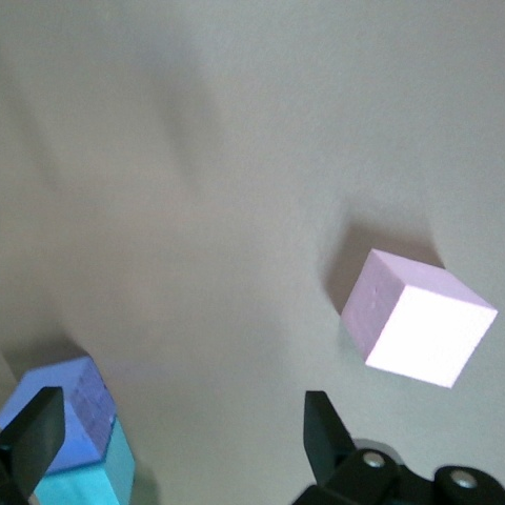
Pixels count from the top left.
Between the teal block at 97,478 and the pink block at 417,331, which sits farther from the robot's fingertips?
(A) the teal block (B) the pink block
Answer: (A)
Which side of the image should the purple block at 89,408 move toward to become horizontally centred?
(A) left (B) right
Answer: (B)
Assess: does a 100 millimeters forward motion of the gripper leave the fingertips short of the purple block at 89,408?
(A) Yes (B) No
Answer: (A)
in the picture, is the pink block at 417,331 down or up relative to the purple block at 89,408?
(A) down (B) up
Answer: (B)
